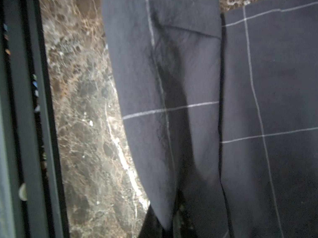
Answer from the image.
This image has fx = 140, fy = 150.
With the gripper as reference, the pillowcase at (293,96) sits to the right.
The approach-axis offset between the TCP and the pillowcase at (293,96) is 0.047 m.
